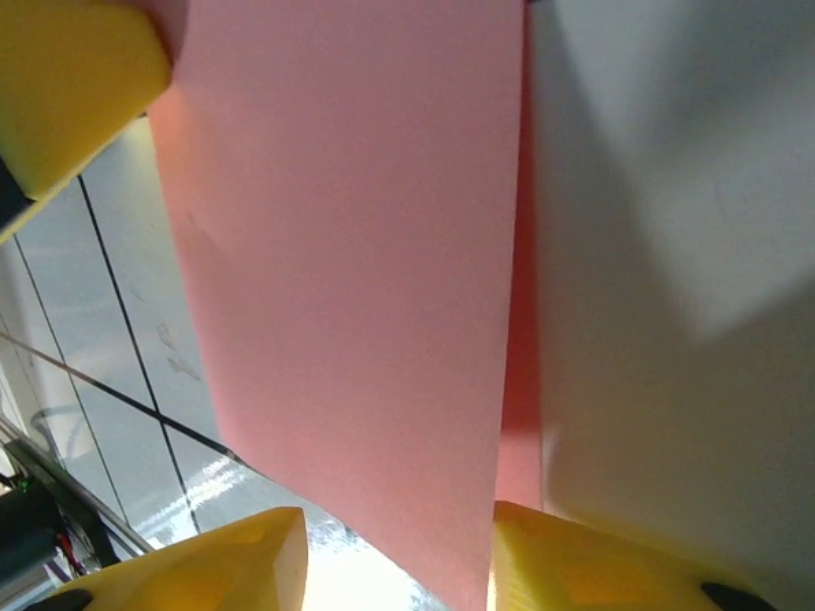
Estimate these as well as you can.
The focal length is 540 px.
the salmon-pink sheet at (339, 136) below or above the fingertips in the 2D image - above
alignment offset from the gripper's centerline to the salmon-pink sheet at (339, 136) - 0.008 m to the left, then 0.062 m up
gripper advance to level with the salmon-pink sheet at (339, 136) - 0.027 m
